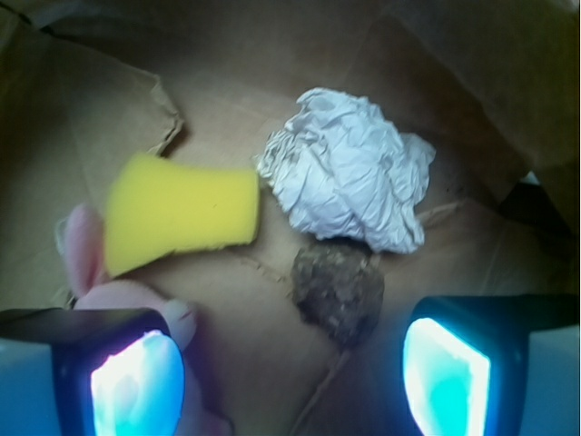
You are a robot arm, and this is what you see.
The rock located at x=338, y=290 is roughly 3 cm across.
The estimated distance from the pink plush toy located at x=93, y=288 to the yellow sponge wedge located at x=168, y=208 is 4 cm.
